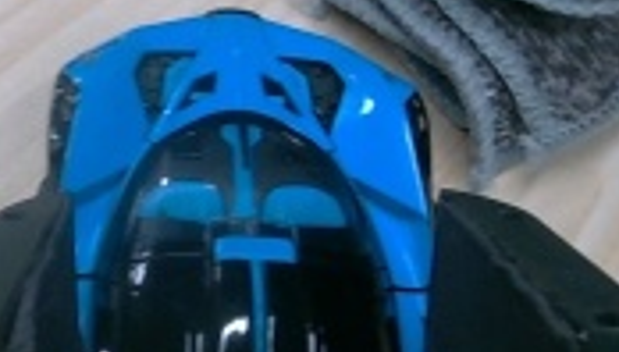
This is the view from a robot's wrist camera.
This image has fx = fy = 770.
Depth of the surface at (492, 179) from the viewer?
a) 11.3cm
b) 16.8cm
b
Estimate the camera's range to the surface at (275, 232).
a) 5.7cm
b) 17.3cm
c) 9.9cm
c
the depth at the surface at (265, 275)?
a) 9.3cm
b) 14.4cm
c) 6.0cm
a
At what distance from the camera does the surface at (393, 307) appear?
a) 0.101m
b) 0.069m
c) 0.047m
a
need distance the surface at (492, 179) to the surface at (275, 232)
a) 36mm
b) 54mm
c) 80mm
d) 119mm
c
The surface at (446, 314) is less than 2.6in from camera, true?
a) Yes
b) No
b
